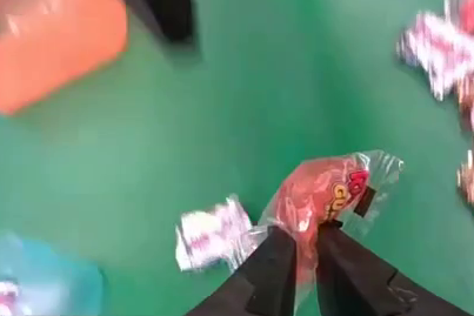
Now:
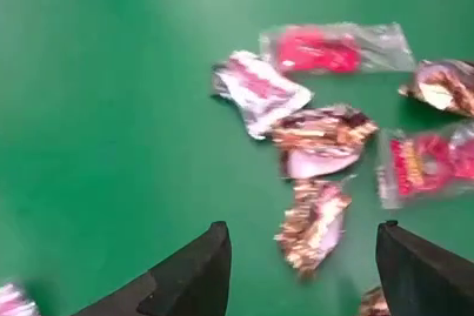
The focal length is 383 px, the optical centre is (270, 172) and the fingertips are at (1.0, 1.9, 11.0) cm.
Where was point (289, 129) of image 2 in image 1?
[472, 86]
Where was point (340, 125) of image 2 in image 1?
out of view
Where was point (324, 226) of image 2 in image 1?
out of view
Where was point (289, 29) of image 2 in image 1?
out of view
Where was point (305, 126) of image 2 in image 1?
out of view
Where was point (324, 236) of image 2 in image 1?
out of view
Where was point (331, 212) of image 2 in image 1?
out of view
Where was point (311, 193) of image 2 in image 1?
out of view
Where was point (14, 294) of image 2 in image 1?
[236, 207]
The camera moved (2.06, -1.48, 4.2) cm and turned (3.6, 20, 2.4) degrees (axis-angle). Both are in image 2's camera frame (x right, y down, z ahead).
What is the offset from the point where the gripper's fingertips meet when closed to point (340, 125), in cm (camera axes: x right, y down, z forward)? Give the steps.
Match in image 1: out of view, so can't triangulate
Depth ~ 17.1 cm
Right of the camera = (x - centre x) * depth / focal length = (340 - 270) * 17.1 / 383 = 3.1 cm
Down from the camera = (y - centre y) * depth / focal length = (125 - 172) * 17.1 / 383 = -2.1 cm
Offset = (right, down, depth) - fingertips = (3.1, -2.1, 17.1) - (1.0, 1.9, 11.0) = (2.1, -4.0, 6.1) cm
Is that point where the fingertips would close? no
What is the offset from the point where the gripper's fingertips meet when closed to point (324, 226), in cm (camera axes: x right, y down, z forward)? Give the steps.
Match in image 1: out of view, so can't triangulate
Depth ~ 15.1 cm
Right of the camera = (x - centre x) * depth / focal length = (324 - 270) * 15.1 / 383 = 2.1 cm
Down from the camera = (y - centre y) * depth / focal length = (226 - 172) * 15.1 / 383 = 2.1 cm
Offset = (right, down, depth) - fingertips = (2.1, 2.1, 15.1) - (1.0, 1.9, 11.0) = (1.1, 0.2, 4.1) cm
Is that point where the fingertips would close? no
